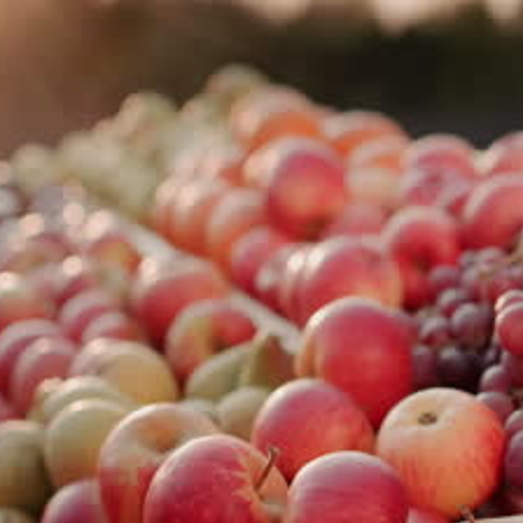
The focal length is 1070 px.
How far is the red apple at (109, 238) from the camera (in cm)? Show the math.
Endpoints: (91, 212), (130, 272)
True span ≈ 21.5 cm
Span in the image = √((130 - 91)² + (272 - 212)²) = 72 px
Depth = focal length × true span / span in the image = 1070 × 21.5 / 72 = 319.5 cm
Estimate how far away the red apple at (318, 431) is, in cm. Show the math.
Endpoints: (253, 444), (358, 406)
True span ≈ 17.0 cm
Span in the image = √((358 - 253)² + (444 - 406)²) = 112 px
Depth = focal length × true span / span in the image = 1070 × 17.0 / 112 = 162.4 cm
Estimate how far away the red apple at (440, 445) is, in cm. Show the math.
Endpoints: (374, 451), (504, 451)
True span ≈ 18.4 cm
Span in the image = 504 - 374 = 130 px
Depth = focal length × true span / span in the image = 1070 × 18.4 / 130 = 151.4 cm
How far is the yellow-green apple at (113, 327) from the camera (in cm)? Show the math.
Endpoints: (82, 333), (143, 331)
True span ≈ 14.4 cm
Span in the image = √((143 - 82)² + (333 - 331)²) = 61 px
Depth = focal length × true span / span in the image = 1070 × 14.4 / 61 = 252.6 cm
